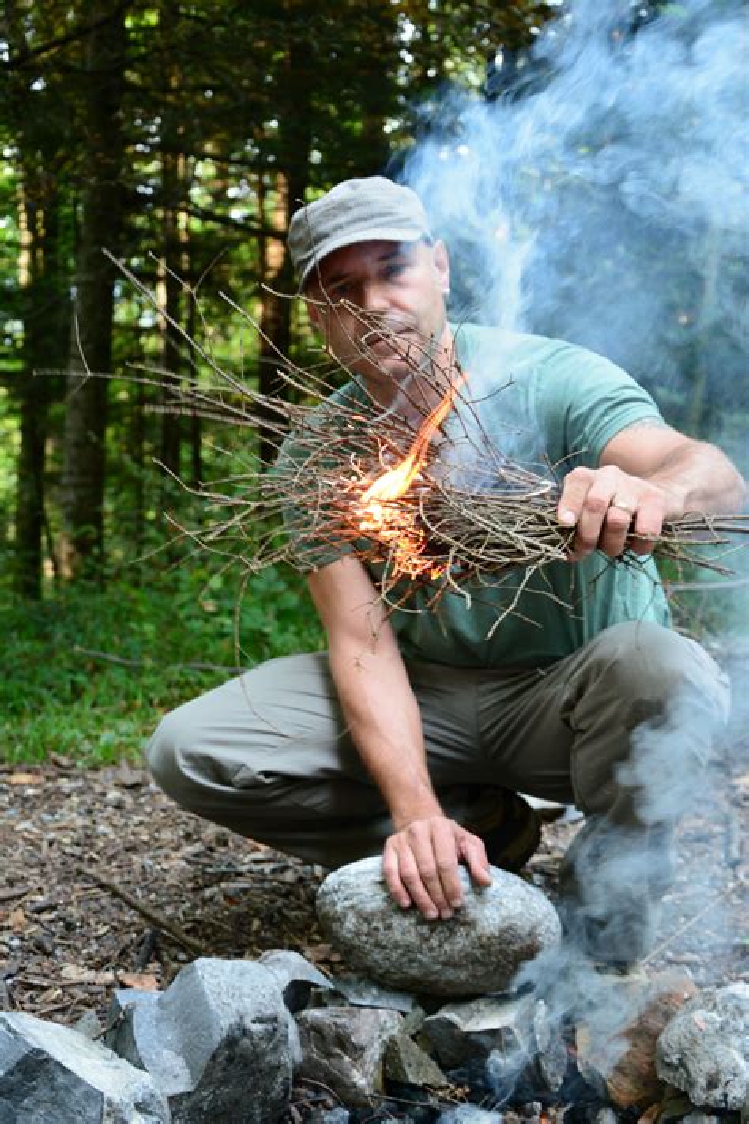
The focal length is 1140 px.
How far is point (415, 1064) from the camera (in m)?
2.545
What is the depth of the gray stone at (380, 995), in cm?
279.1
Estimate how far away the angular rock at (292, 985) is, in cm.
278.5
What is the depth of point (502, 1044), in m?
2.590
